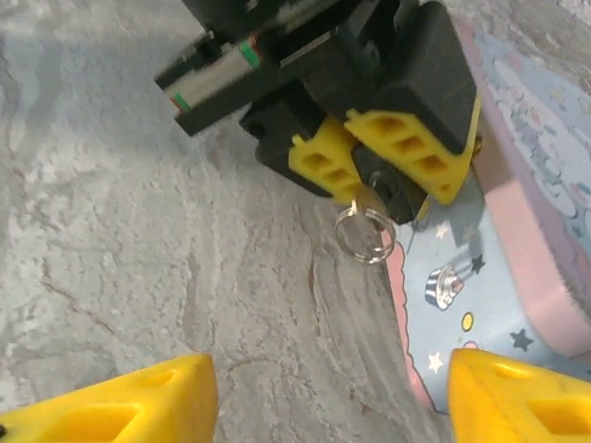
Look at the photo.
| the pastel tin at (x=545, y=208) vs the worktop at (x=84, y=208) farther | The worktop |
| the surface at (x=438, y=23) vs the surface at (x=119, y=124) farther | The surface at (x=119, y=124) |
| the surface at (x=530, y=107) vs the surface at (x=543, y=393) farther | The surface at (x=530, y=107) |
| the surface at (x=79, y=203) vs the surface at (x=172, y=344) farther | The surface at (x=79, y=203) |
